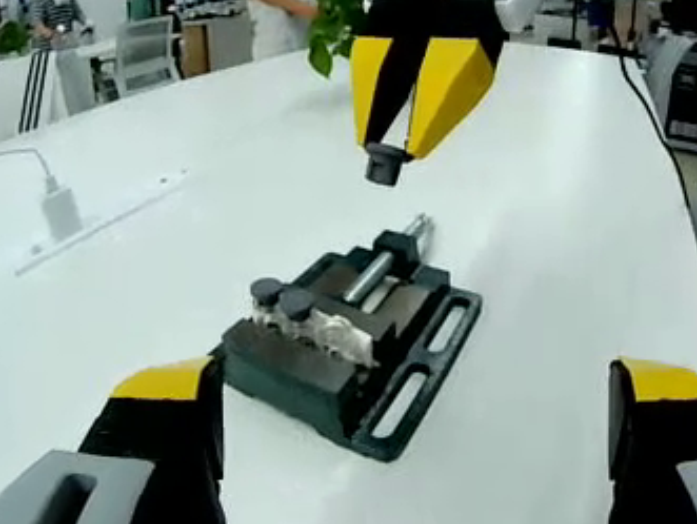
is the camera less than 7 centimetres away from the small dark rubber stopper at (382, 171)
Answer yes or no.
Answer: no
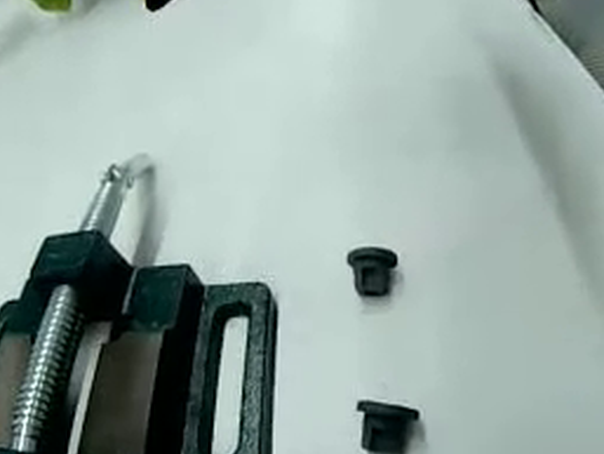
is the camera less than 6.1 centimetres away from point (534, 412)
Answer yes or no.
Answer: no
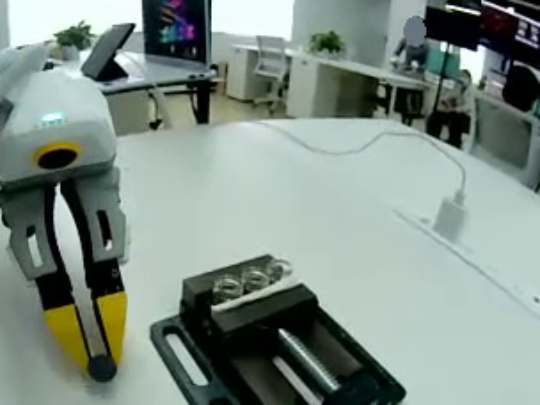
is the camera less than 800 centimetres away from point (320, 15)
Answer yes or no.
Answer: yes
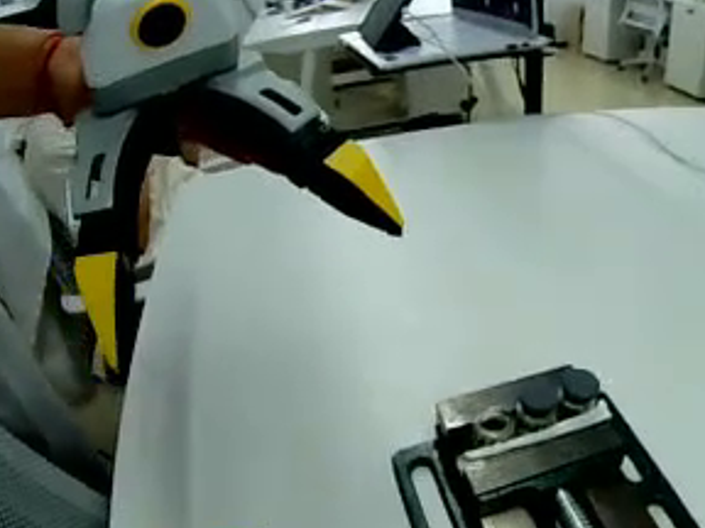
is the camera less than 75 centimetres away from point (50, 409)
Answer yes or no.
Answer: yes
